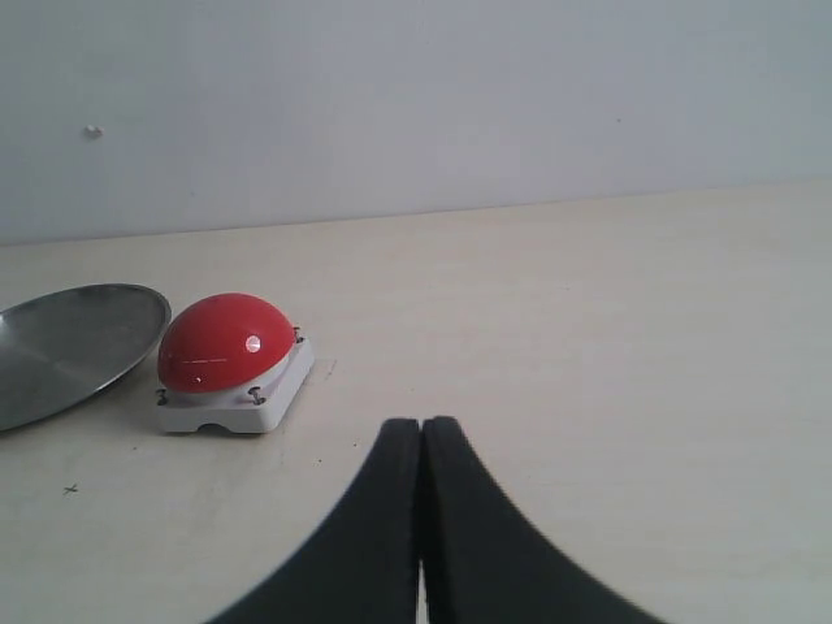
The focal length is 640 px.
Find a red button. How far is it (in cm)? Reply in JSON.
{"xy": [224, 341], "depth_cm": 41.3}
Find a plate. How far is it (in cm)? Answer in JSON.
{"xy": [65, 343], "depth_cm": 55.8}
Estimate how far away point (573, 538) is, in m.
0.32
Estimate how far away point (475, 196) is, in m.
0.70
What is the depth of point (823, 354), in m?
0.42
